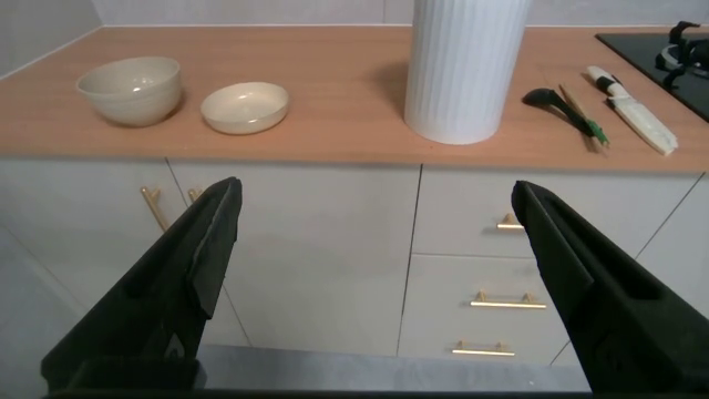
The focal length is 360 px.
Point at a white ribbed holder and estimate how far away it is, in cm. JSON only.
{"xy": [469, 31], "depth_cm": 40.2}
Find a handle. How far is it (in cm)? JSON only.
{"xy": [151, 195], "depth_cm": 58.5}
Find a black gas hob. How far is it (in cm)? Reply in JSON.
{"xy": [668, 55], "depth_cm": 72.1}
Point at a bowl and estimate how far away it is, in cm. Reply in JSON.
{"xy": [131, 79], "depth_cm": 59.0}
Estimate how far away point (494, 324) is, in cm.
82.1
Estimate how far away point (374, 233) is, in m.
0.623
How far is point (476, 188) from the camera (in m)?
0.539
